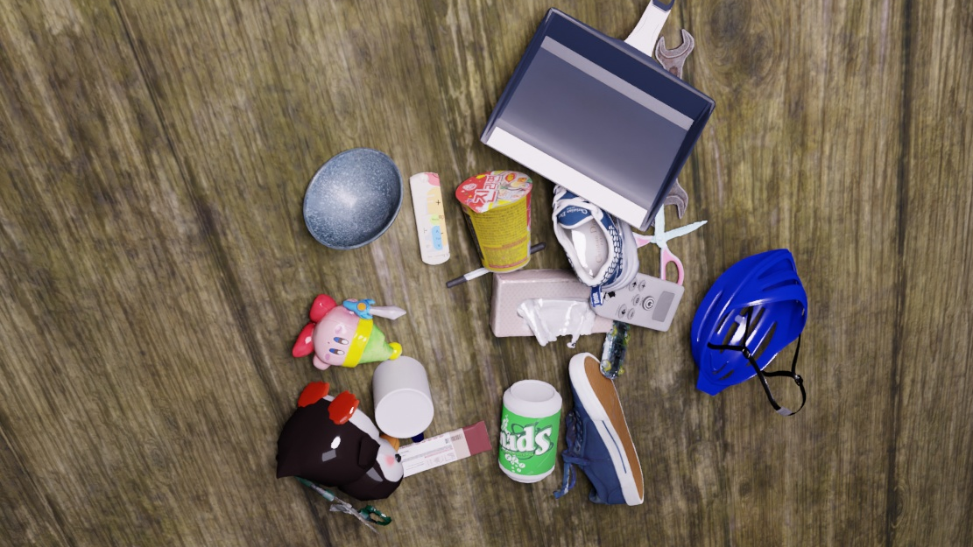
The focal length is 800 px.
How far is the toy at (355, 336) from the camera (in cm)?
109.6
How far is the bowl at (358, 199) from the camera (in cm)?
101.8
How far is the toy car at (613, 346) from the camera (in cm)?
121.5
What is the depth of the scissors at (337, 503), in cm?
117.4
